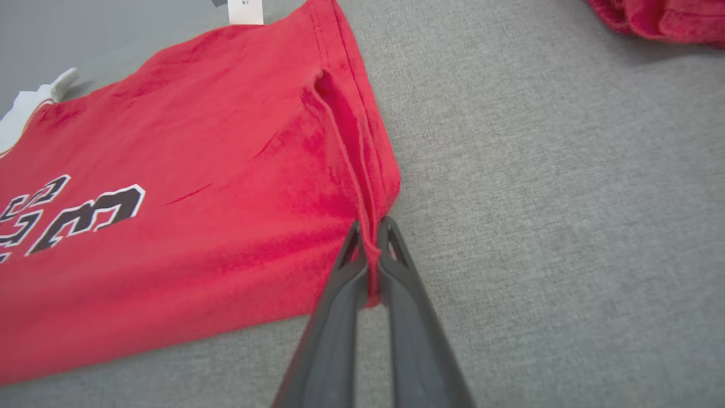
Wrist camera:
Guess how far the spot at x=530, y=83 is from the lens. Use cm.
It's about 15.3 centimeters away.

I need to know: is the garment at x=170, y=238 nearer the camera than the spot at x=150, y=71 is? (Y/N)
Y

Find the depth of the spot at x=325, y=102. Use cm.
It's about 15.7 centimeters away.

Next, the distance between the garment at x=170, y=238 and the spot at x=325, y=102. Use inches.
Around 4.4 inches.

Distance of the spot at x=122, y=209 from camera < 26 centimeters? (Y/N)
Y

